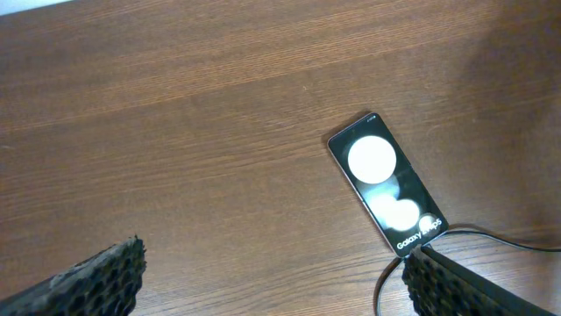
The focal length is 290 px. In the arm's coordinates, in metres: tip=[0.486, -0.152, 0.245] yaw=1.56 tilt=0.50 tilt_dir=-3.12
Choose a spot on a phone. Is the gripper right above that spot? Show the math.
Phone: at (366, 153)
Where the gripper would land: (283, 195)
Error right in the image ≈ 0.097 m
Error up in the image ≈ 0.051 m
Image right, in the arm's axes = (cos(yaw), sin(yaw)) = (cos(1.56), sin(1.56)) = (0.011, 1.000)
Image up, in the arm's axes = (-sin(yaw), cos(yaw)) = (-1.000, 0.011)
Move = error right * image right + error up * image up = 0.097 * (0.011, 1.000) + 0.051 * (-1.000, 0.011) = (-0.050, 0.098) m
New position = tip + move = (0.486, -0.152) + (-0.050, 0.098) = (0.436, -0.054) m
Length of the move = sqrt((-0.050)^2 + 0.098^2) = 0.110 m
Lined up (within 0.02 m)? 0.110 >= 0.02, so no
